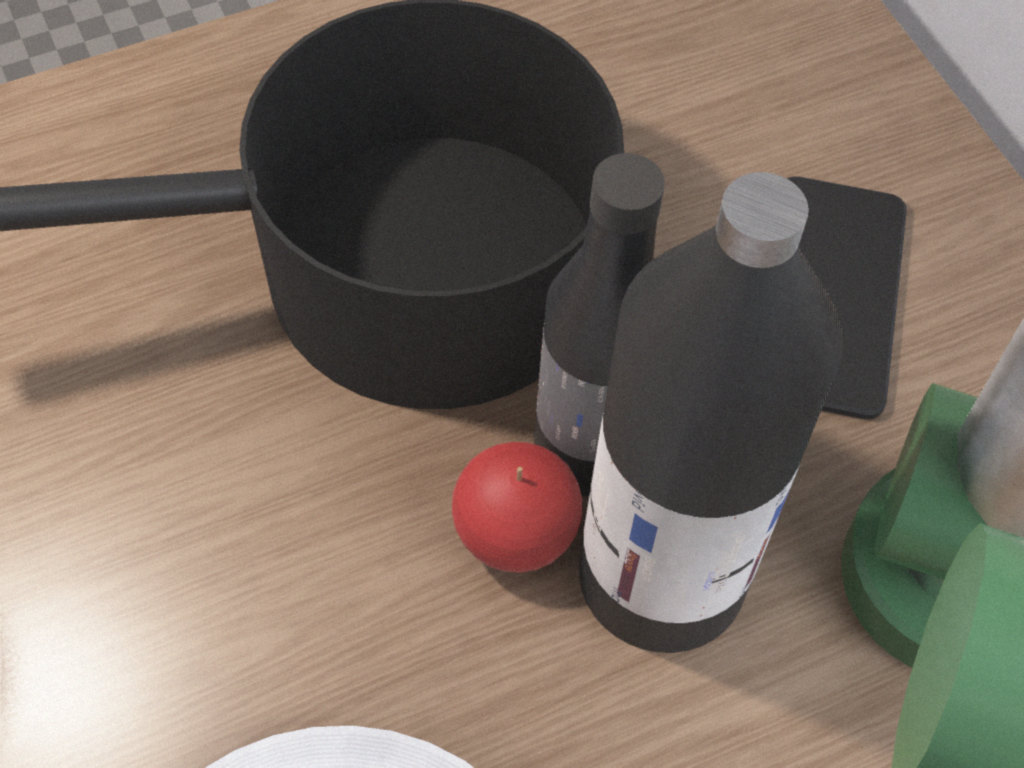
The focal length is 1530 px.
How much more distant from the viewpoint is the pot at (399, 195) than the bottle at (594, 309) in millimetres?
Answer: ~230 mm
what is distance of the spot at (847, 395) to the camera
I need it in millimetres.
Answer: ~846 mm
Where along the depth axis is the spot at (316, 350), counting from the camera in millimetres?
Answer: ~833 mm
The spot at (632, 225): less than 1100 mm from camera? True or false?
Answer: true
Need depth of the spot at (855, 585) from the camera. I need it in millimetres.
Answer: ~773 mm
